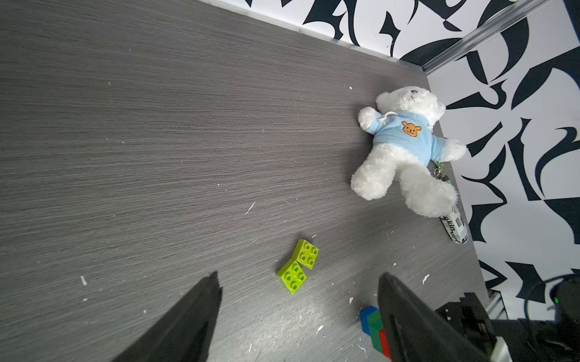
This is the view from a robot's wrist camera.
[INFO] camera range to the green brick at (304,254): 0.316 meters
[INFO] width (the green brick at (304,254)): 0.037 meters
